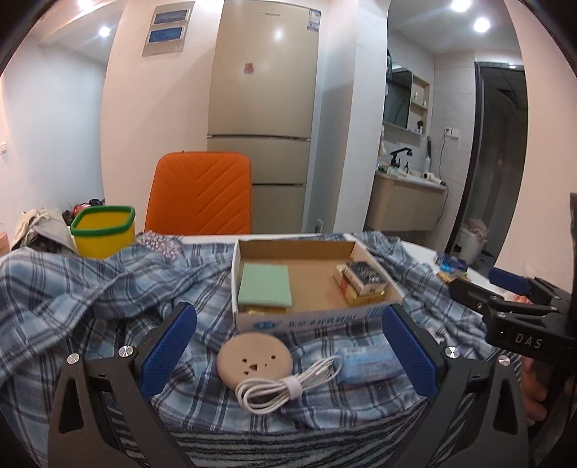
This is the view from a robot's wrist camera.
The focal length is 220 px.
### I need the actual distance from the round beige disc near [255, 361] to the surface at [220, 337], not the on-screen one. (in centimetres) Roughly is fine. Number only.
6

### I need the actual distance from the surface at [196, 365] to the surface at [319, 149], not the on-screen one. (in centimetres) Roughly is fine. Number only.
161

### I need the actual distance from the surface at [176, 176] to the surface at [305, 319], not the on-screen one. (in centimetres) Roughly is fine. Number only.
62

### I need the actual distance from the surface at [130, 365] to the surface at [193, 284], not the on-screen one. (in centimetres) Roughly is fine. Number only.
30

### How far off is the round beige disc near [255, 361] from whoever took this picture in centimetres? Roughly is fine. Number only.
21

### I wonder if the surface at [220, 337] is further away from the camera than the surface at [193, 284].
No.

